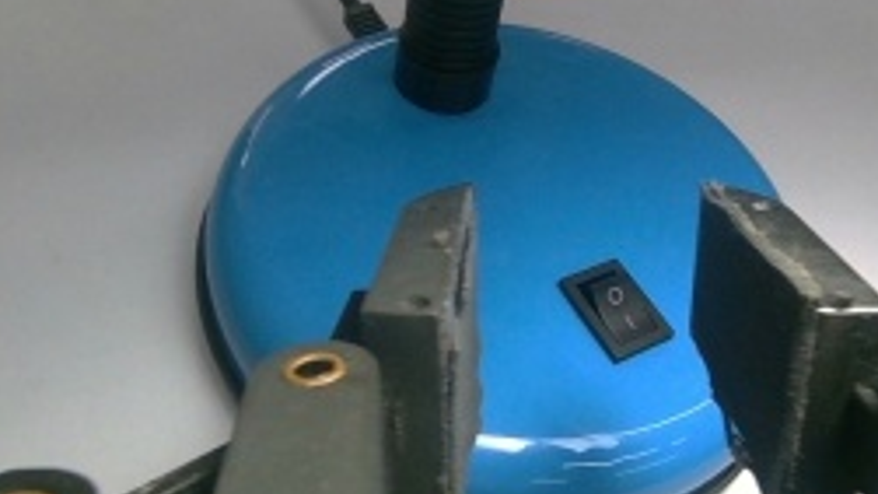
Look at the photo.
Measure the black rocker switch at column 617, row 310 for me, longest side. 2.0 centimeters
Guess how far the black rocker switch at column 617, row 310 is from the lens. 15.3 centimeters
